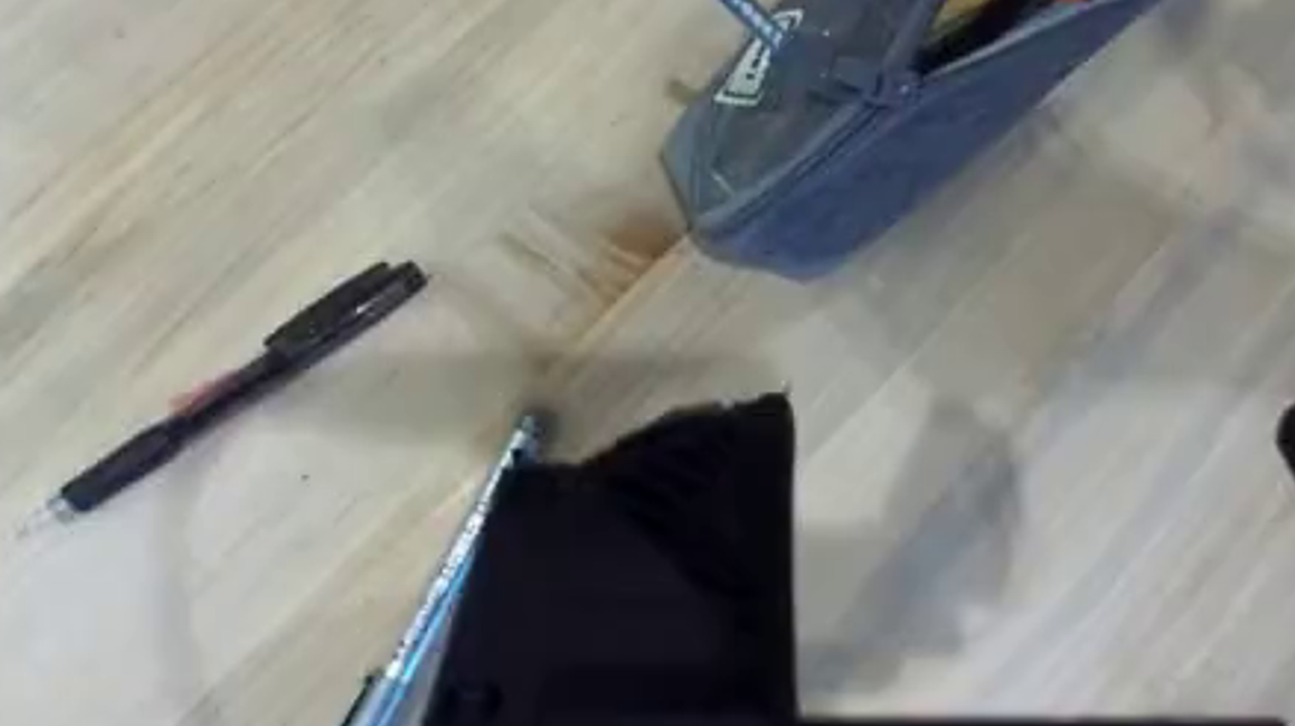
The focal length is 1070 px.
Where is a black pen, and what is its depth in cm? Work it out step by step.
Pixel: (237, 393)
Opposite edges: (49, 510), (415, 266)
Size in the image = sqrt((415 - 49)**2 + (510 - 266)**2) = 440 px
Actual size ~ 13.6 cm
Depth = focal length * actual size / size in the image = 1070 * 13.6 / 440 = 33.1 cm
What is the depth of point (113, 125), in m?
0.35
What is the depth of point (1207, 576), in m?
0.43
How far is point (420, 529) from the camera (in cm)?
36.4
